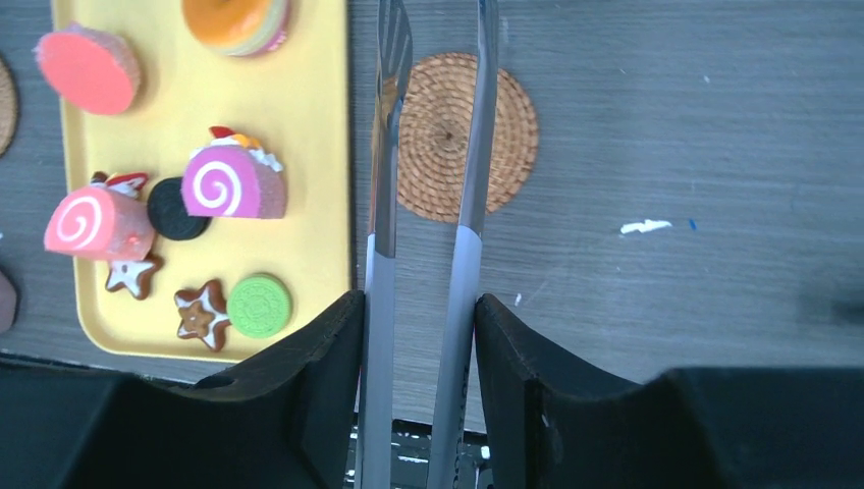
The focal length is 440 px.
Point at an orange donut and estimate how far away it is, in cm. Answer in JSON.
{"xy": [238, 25], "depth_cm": 26.9}
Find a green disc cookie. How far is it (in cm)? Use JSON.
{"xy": [259, 301], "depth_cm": 30.7}
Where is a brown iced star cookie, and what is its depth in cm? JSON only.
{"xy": [199, 303], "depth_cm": 31.3}
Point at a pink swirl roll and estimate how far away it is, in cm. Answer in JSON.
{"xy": [100, 229], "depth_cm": 29.1}
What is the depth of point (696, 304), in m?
0.27
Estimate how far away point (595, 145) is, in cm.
27.2
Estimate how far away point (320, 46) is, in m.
0.29
